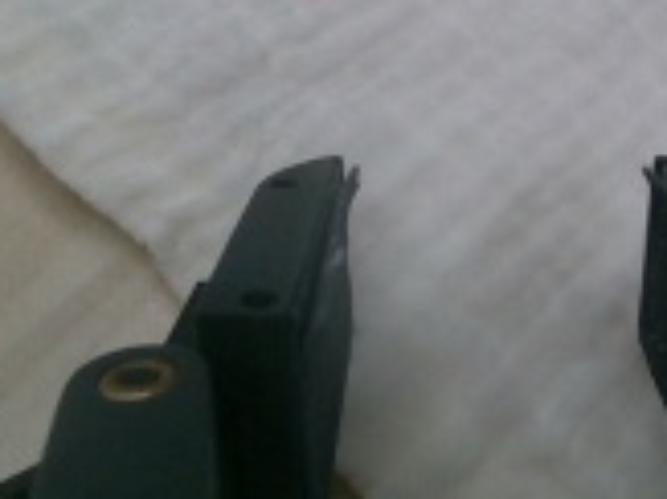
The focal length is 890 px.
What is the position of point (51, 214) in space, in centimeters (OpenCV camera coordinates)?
(-3.7, -0.5, 12.1)

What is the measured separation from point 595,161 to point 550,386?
0.117 feet

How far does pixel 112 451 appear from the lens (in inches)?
2.49

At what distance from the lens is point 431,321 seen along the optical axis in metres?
0.117

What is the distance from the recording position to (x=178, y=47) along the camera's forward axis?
133mm

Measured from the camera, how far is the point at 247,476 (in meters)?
0.075

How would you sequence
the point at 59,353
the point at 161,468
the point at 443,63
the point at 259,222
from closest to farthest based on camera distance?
the point at 161,468 < the point at 259,222 < the point at 59,353 < the point at 443,63

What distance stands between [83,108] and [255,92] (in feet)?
0.079

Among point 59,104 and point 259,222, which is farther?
point 59,104

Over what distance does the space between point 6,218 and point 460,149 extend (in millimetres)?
63

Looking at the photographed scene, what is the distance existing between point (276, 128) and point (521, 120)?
37 millimetres

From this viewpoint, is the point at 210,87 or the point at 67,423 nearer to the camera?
the point at 67,423

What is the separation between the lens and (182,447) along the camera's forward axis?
63 mm

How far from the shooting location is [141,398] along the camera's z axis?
6.8 centimetres

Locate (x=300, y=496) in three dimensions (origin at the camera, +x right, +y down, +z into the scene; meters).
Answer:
(-0.002, 0.020, 0.074)

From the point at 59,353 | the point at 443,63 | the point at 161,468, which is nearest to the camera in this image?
the point at 161,468

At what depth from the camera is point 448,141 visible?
0.129m

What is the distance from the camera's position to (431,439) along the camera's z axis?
4.37 inches

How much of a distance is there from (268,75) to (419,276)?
38mm

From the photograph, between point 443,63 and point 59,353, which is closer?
point 59,353

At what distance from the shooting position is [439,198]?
12.5 centimetres

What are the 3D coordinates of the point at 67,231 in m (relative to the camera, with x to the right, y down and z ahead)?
(-0.035, -0.003, 0.120)

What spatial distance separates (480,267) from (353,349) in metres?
0.021
